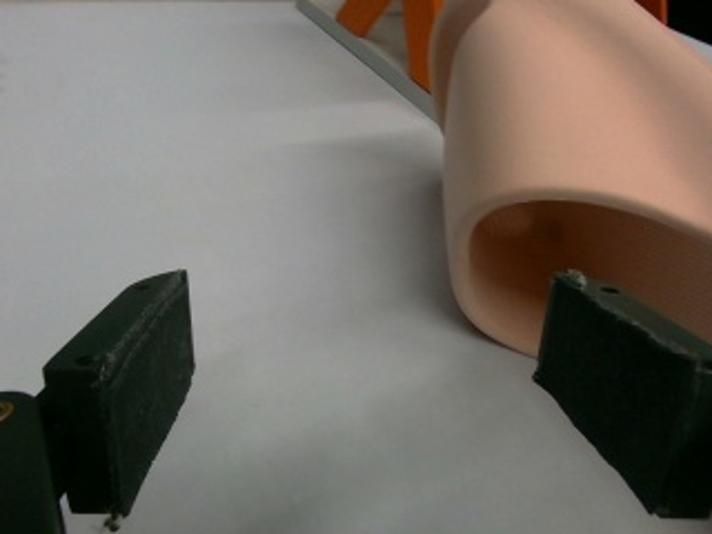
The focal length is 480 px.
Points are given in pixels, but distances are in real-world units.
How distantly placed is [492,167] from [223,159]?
0.148 metres

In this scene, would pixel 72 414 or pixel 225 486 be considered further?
pixel 225 486

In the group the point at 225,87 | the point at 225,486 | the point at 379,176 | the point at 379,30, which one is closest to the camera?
the point at 225,486

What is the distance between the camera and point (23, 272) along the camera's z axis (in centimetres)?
16.4

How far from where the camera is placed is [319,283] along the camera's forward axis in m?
0.190

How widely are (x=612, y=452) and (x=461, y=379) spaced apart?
9.1 centimetres

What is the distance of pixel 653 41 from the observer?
0.494ft

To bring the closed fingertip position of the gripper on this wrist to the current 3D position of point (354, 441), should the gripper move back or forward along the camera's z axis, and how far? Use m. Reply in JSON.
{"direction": "forward", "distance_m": 0.031}

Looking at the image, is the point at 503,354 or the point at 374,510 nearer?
the point at 374,510

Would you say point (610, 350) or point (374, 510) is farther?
point (374, 510)

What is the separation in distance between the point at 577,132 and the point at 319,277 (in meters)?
0.103

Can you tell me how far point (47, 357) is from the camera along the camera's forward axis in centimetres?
14.0

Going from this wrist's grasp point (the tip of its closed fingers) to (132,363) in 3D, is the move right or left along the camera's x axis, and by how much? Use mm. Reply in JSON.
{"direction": "left", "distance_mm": 35}

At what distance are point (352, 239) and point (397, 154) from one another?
0.271ft

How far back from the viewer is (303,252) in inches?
7.92

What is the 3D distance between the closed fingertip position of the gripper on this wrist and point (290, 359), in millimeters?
58

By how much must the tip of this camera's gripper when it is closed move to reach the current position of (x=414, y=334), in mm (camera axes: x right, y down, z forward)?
(19, 18, 68)

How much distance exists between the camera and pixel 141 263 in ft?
0.585

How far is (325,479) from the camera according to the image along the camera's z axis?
134 mm

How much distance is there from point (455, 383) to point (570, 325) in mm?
83

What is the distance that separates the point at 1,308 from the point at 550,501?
0.600ft

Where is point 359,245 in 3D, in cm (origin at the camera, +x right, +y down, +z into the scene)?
(0.1, -0.9, 21.2)

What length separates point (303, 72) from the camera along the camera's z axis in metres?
0.331

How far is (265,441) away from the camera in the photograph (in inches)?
5.42

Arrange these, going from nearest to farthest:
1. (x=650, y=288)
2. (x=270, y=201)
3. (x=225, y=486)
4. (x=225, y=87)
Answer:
(x=225, y=486) → (x=650, y=288) → (x=270, y=201) → (x=225, y=87)

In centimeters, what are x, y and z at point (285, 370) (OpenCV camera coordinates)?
(-2.3, 3.4, 15.7)

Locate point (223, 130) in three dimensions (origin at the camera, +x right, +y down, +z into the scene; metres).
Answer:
(-0.072, -0.075, 0.259)
